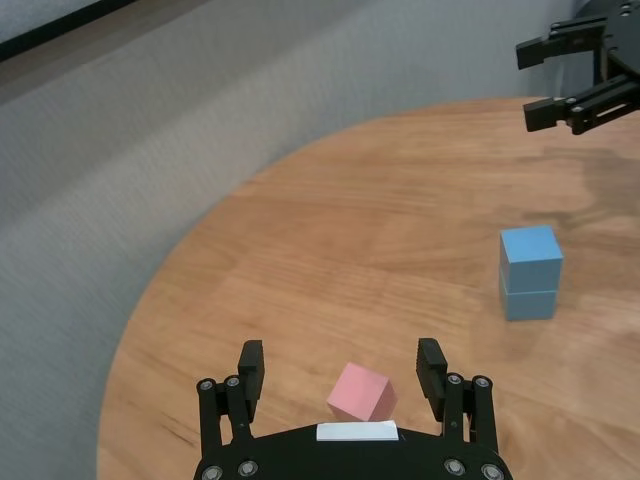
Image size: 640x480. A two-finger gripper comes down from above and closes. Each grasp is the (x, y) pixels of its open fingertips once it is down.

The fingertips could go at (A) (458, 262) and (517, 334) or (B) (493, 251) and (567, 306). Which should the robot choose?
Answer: B

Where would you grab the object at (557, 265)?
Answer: [[485, 278], [573, 273]]

